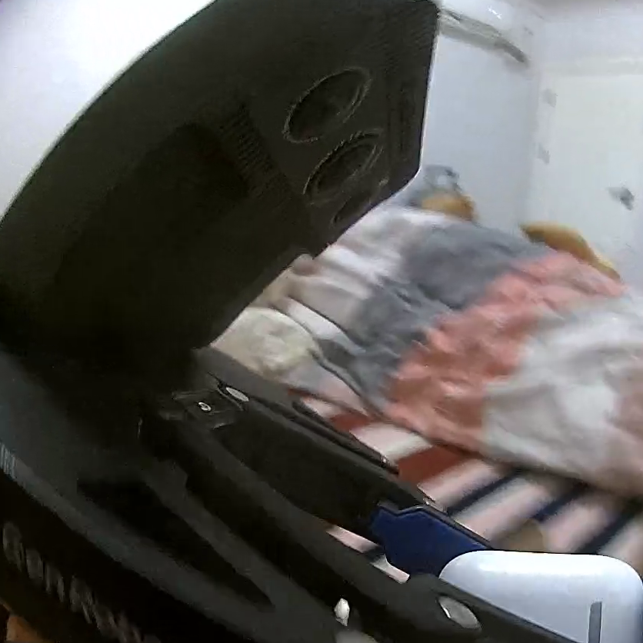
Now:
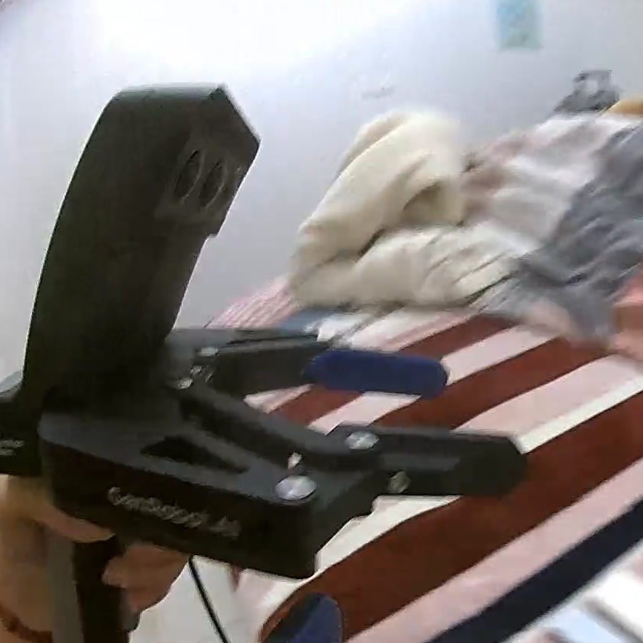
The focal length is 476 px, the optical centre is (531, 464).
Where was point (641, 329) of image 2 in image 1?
[410, 397]
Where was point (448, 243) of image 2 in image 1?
[265, 324]
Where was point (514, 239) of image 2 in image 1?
[318, 321]
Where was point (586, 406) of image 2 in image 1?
hidden
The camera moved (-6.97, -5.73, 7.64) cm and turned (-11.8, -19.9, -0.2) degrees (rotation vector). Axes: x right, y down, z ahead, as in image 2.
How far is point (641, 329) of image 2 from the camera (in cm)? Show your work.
Match in image 1: (410, 397)
Lens distortion: too large to triangulate
Estimated depth ≈ 52.6 cm
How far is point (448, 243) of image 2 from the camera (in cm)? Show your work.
Match in image 1: (265, 324)
Lens distortion: too large to triangulate
Estimated depth ≈ 62.9 cm
